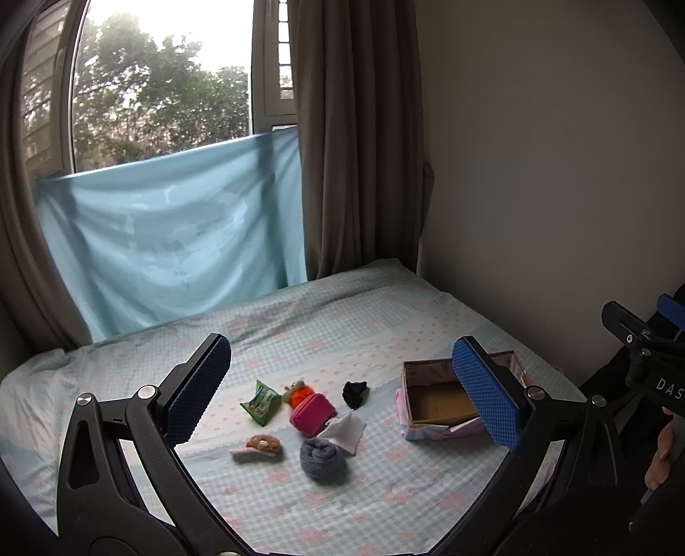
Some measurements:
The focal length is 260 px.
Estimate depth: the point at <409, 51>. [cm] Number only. 86.4
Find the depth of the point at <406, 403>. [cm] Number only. 50.2
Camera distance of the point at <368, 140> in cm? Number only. 99.3
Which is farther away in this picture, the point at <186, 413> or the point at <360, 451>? point at <360, 451>
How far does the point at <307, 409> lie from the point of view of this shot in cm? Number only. 53.6
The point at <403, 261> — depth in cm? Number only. 132.1
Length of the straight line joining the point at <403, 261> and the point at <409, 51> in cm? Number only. 103.7
